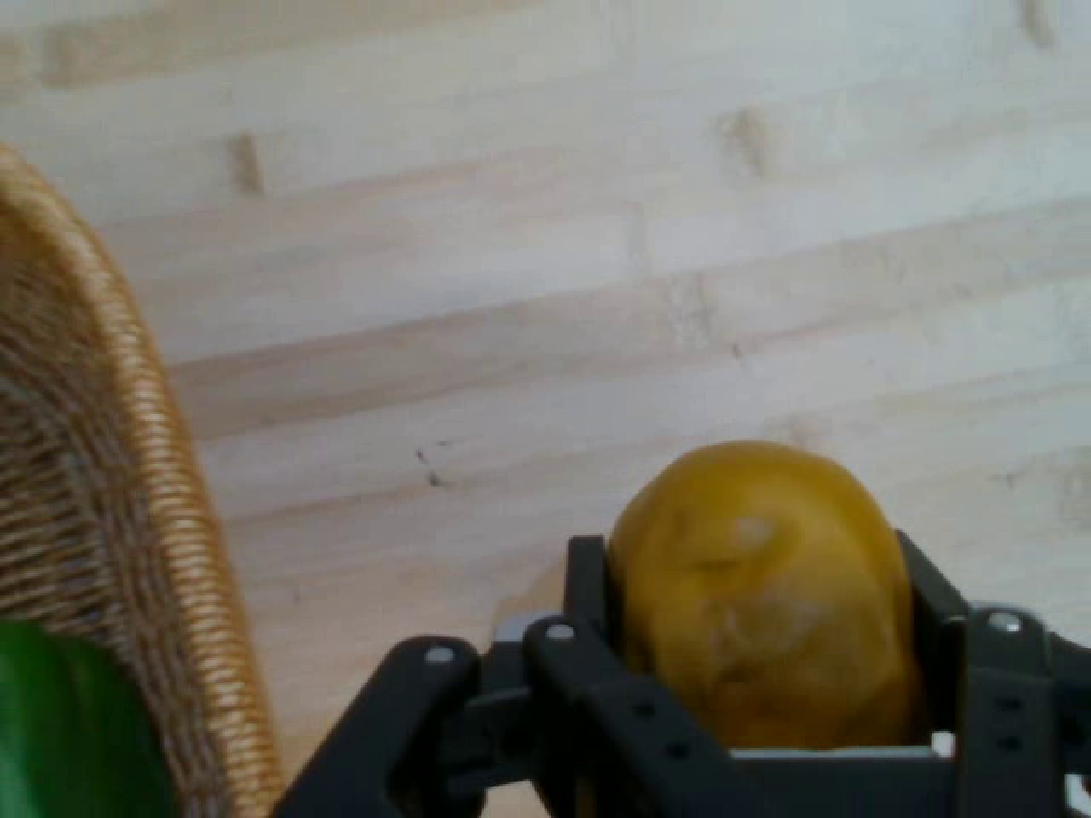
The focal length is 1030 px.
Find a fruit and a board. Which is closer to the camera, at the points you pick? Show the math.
Fruit: pixel (762, 590), depth ≈ 14.5 cm
Board: pixel (513, 256), depth ≈ 31.1 cm
Compare the depths: 14.5 < 31.1
Closer to the camera: fruit
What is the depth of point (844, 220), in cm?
31.2
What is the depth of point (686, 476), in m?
0.165
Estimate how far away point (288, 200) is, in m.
0.317
